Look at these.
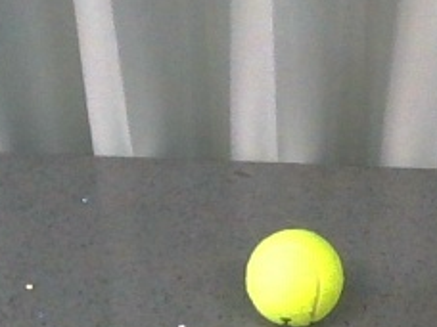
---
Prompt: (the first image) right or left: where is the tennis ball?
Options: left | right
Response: right

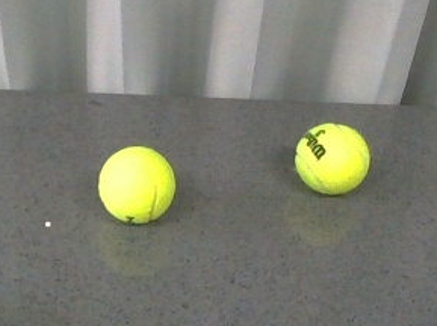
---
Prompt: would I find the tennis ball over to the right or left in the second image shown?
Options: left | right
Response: left

